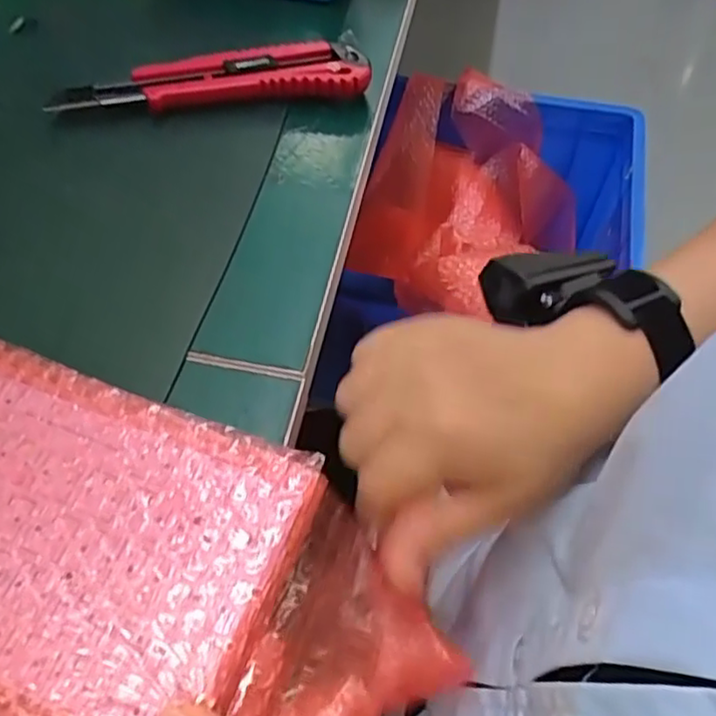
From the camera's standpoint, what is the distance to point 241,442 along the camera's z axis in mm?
255

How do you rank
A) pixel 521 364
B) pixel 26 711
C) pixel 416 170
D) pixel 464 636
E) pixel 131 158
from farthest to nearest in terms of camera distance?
1. pixel 416 170
2. pixel 131 158
3. pixel 464 636
4. pixel 521 364
5. pixel 26 711

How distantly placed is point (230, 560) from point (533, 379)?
13.5 centimetres

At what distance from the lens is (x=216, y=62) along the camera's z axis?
38.0 centimetres

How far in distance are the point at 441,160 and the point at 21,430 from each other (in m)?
0.876

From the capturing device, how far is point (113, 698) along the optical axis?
8.35 inches

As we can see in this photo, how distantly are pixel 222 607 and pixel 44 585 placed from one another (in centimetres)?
6.3

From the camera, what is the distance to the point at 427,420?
242mm

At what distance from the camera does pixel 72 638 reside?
0.219m

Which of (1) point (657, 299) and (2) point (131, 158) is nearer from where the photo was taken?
(1) point (657, 299)

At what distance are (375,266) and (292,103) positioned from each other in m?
0.581

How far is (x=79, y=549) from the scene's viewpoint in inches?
9.19

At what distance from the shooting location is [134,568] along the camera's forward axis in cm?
23.0

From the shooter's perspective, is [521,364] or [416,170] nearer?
[521,364]

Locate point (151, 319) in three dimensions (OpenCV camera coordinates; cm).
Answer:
(-11.9, -2.2, 37.6)

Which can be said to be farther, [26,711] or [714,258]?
[714,258]

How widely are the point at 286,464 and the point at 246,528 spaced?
0.091 feet

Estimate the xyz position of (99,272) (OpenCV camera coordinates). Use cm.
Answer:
(-14.7, -4.8, 37.2)

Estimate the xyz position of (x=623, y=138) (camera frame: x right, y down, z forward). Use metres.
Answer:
(0.414, -0.342, 1.019)

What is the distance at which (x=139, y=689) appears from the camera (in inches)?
8.40

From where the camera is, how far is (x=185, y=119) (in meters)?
0.376

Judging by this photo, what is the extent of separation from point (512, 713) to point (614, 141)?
0.982m

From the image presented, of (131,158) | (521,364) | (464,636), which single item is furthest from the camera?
(131,158)
